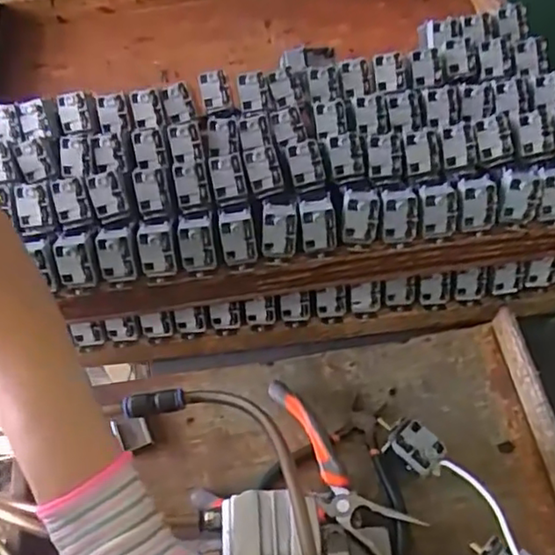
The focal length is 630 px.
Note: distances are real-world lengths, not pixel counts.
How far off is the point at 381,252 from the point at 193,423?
19.8 cm

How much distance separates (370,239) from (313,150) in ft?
0.257

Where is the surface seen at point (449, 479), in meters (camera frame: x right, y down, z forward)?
(0.124, 0.145, 0.442)

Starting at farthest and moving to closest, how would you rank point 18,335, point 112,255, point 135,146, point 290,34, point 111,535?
point 290,34
point 135,146
point 112,255
point 18,335
point 111,535

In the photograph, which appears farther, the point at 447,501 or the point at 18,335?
the point at 447,501

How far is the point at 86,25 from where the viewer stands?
73.6 centimetres

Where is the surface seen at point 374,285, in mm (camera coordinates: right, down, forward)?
(76, 7, 494)

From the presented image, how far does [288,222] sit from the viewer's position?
0.431m

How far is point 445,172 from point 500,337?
5.45 inches

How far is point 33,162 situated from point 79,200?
0.062m

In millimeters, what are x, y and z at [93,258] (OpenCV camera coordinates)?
(-126, -12, 435)

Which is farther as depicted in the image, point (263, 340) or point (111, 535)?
point (263, 340)

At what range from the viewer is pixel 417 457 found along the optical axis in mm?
403

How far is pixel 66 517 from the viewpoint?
315mm

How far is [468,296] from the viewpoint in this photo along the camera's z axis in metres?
0.510

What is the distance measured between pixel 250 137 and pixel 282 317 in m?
0.142

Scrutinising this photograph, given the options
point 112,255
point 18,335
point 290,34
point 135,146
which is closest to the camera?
point 18,335

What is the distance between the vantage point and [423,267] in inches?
18.46

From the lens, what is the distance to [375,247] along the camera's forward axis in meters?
0.447

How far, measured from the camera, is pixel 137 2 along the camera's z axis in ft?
2.358

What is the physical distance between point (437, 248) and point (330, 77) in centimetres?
17.2

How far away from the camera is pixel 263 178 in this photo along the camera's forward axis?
18.19 inches
